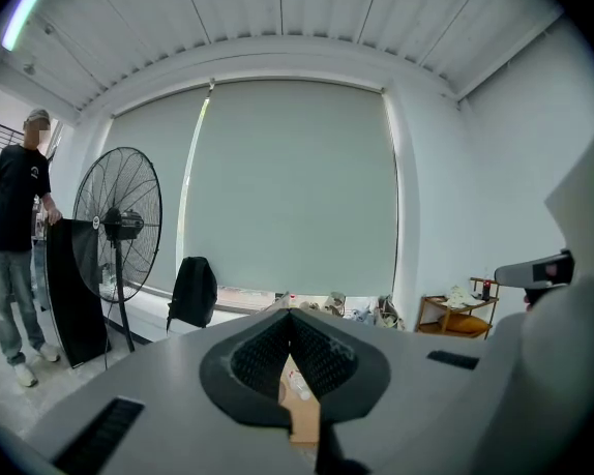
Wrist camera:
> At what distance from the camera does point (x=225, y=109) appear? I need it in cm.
107.8 centimetres
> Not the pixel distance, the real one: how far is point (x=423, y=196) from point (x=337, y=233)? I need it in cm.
69.0 centimetres
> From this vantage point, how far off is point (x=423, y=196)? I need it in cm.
94.0 centimetres
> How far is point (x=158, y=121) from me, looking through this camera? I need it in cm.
104.2 centimetres
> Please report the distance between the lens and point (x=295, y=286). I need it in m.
1.097 metres
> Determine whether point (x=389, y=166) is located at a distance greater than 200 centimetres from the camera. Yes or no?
no
